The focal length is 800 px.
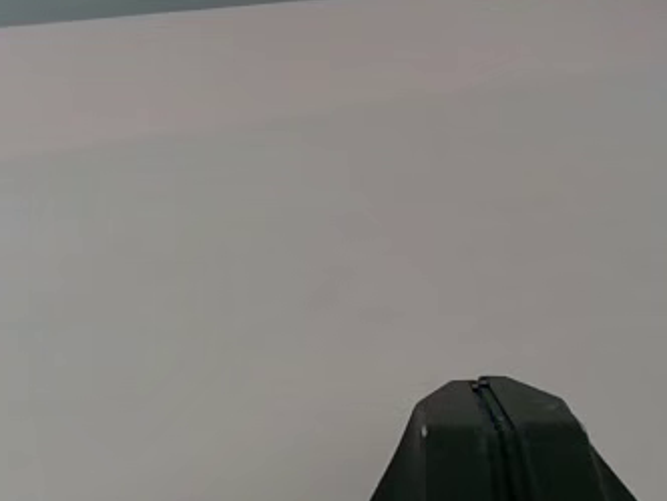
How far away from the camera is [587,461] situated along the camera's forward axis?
2.72 inches

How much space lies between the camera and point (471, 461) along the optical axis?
0.226 ft

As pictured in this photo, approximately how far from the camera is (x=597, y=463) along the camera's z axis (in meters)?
0.07

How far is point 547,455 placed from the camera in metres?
0.07
